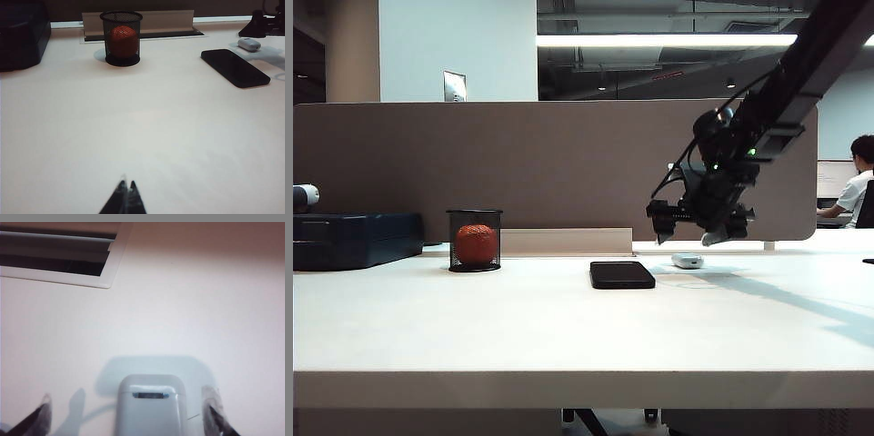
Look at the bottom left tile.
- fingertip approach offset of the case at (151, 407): 1.6 centimeters
